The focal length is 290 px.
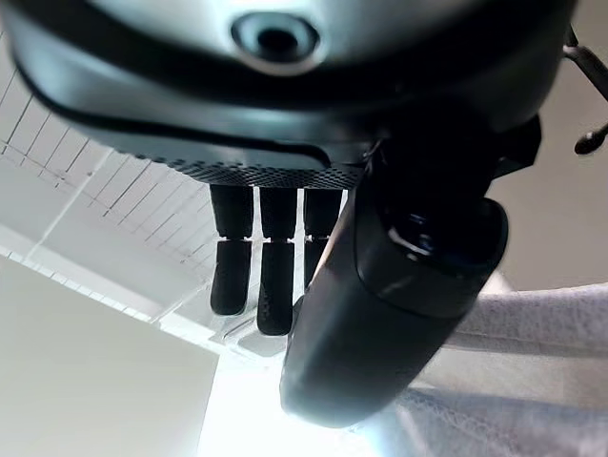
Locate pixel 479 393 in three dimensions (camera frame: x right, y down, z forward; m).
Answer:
(0.084, 0.079, 0.132)

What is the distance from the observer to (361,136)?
6.4cm

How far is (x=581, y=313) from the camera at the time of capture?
10.7 cm

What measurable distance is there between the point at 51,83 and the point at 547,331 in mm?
172

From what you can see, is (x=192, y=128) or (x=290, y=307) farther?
(x=290, y=307)

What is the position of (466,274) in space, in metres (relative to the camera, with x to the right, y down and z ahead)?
(0.036, 0.010, 0.063)

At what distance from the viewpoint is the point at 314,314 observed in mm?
89

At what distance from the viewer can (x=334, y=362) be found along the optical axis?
3.47 inches

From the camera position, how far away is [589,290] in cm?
10.9

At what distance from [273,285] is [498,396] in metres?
0.12

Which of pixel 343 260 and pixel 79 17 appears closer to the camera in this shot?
pixel 79 17

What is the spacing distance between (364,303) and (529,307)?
0.09m

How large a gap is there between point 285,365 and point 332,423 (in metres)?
0.03

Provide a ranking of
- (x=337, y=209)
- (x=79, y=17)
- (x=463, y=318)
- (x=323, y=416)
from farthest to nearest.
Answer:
(x=337, y=209) > (x=323, y=416) > (x=463, y=318) > (x=79, y=17)

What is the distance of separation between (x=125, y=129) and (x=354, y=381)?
0.301 ft

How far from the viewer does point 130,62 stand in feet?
0.18

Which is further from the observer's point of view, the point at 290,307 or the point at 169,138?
the point at 290,307

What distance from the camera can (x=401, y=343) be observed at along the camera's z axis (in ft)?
0.26

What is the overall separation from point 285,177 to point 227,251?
0.08 m

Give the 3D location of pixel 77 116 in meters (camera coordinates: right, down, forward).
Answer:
(-0.048, -0.023, 0.064)

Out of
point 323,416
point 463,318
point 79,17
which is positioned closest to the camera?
point 79,17

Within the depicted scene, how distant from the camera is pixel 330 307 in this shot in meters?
0.08

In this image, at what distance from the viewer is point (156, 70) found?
0.180ft
